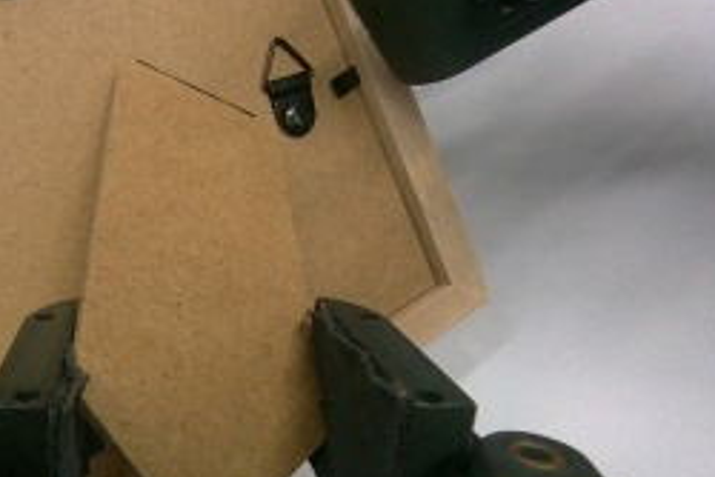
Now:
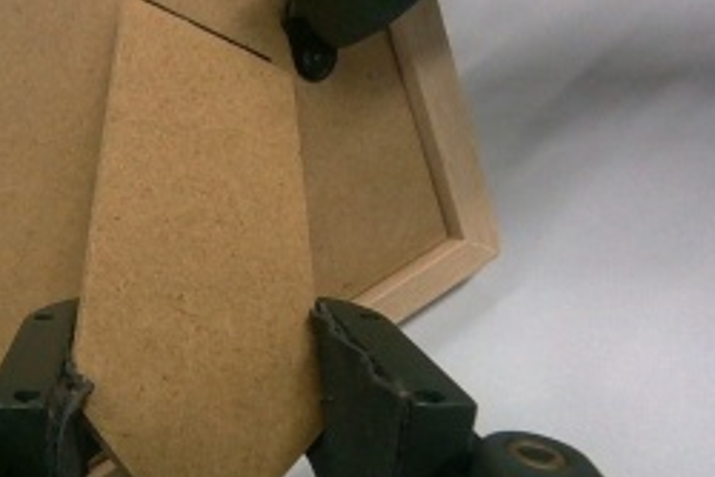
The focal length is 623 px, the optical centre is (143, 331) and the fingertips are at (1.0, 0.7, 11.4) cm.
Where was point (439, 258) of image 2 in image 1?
[428, 303]
